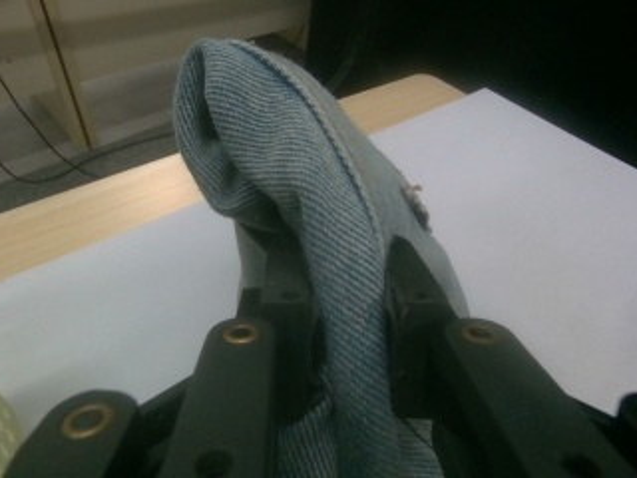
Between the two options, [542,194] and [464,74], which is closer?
[542,194]

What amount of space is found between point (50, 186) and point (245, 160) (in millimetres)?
1455

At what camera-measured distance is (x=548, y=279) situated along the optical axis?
375mm

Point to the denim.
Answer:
(311, 200)

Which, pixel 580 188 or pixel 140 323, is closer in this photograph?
pixel 140 323

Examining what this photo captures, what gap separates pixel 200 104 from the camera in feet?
0.371

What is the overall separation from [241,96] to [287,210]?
0.092ft

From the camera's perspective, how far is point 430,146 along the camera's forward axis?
48.9 centimetres

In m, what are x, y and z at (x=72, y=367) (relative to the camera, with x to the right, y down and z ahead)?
(-0.160, 0.083, 0.271)

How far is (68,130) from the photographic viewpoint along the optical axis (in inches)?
53.76

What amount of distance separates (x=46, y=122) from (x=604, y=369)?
1577mm

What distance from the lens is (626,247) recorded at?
0.414 metres

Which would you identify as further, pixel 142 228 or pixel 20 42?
pixel 20 42

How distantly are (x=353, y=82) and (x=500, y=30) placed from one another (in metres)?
0.635

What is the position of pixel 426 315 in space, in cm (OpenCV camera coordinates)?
(1.9, 1.4, 7.9)

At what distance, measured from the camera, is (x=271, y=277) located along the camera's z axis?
88 millimetres

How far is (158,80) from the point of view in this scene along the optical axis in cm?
166.5

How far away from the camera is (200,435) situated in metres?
0.051
